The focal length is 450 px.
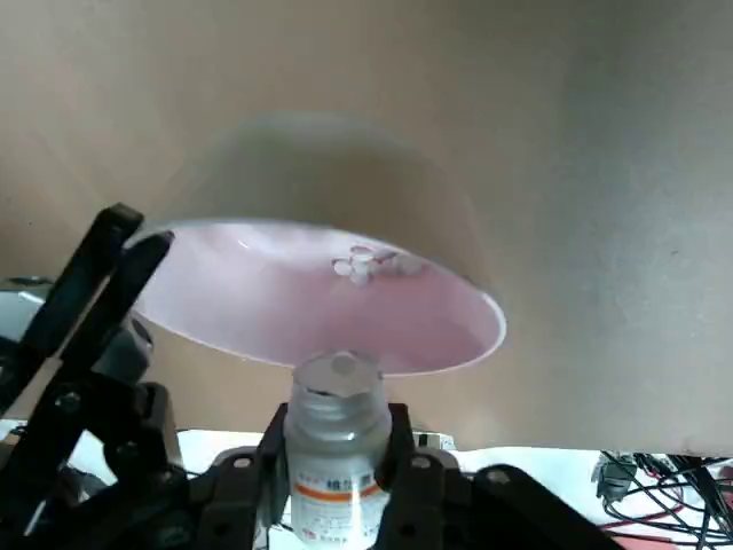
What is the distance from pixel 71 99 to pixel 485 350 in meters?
0.356

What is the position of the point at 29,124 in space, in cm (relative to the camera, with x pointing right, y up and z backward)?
(-27.2, 12.6, -35.3)

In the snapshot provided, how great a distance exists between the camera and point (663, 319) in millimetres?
368

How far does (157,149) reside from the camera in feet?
1.137

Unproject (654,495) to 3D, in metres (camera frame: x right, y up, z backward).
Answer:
(0.353, -0.264, -0.543)

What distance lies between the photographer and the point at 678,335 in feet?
1.234

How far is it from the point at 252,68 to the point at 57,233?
0.291 meters

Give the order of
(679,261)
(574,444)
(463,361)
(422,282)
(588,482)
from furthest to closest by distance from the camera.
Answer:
(588,482)
(574,444)
(679,261)
(422,282)
(463,361)

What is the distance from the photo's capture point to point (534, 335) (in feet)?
1.343

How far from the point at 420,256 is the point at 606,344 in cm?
37.4

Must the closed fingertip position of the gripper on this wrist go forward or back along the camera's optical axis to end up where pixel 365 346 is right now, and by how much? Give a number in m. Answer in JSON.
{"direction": "forward", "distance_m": 0.036}

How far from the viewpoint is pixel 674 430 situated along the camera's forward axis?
18.42 inches

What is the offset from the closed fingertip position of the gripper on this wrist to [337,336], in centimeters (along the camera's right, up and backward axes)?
(-0.5, 2.7, -3.9)

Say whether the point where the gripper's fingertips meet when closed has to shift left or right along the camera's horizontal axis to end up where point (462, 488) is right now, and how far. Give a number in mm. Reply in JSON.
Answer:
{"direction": "right", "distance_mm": 31}

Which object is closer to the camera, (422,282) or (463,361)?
(463,361)

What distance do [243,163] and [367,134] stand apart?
0.031 meters

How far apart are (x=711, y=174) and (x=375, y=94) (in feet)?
0.725

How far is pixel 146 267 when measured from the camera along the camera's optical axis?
0.354 ft

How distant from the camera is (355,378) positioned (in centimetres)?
12.6

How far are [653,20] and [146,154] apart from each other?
13.80 inches

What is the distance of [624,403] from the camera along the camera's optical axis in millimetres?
453

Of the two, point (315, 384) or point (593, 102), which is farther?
point (593, 102)

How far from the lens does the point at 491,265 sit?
36.3 cm

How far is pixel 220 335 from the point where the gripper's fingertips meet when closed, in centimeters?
6.2

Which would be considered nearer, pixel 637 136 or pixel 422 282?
pixel 422 282

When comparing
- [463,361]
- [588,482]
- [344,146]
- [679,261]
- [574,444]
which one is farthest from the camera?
[588,482]

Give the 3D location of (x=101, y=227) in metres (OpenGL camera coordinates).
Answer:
(-0.061, 0.012, -0.101)
